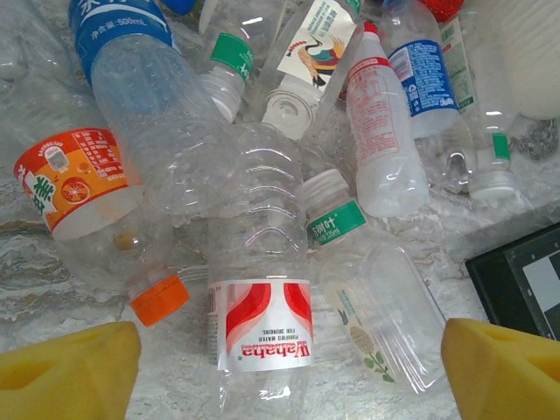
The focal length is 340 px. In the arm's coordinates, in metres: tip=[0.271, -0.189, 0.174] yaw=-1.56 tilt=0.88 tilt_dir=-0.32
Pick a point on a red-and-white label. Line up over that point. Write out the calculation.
Red-and-white label: at (263, 324)
Spot straight below the gripper: (217, 340)
Gap right in the image ≈ 0.022 m
Gap up in the image ≈ 0.009 m
Image right, in the arm's axes = (cos(yaw), sin(yaw)) = (cos(-1.56), sin(-1.56)) = (0.011, -1.000)
Image up, in the arm's axes = (-sin(yaw), cos(yaw)) = (1.000, 0.011)
Move = gap right · image right + gap up · image up = 0.022 · (0.011, -1.000) + 0.009 · (1.000, 0.011) = (0.009, -0.022) m
Goal = tip + move = (0.271, -0.189) + (0.009, -0.022) = (0.280, -0.211) m
Distance to move = √(0.009² + (-0.022)²) = 0.024 m
Lined up to begin with (within 0.02 m)? 0.024 ≥ 0.02, so no
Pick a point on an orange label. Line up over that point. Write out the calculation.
Orange label: at (73, 168)
Spot straight below the gripper: (217, 340)
Gap right in the image ≈ -0.085 m
Gap up in the image ≈ 0.083 m
Image right, in the arm's axes = (cos(yaw), sin(yaw)) = (cos(-1.56), sin(-1.56)) = (0.011, -1.000)
Image up, in the arm's axes = (-sin(yaw), cos(yaw)) = (1.000, 0.011)
Move = gap right · image right + gap up · image up = -0.085 · (0.011, -1.000) + 0.083 · (1.000, 0.011) = (0.082, 0.086) m
Goal = tip + move = (0.271, -0.189) + (0.082, 0.086) = (0.353, -0.103) m
Distance to move = √(0.082² + 0.086²) = 0.119 m
Lined up to begin with (within 0.02 m)? 0.119 ≥ 0.02, so no
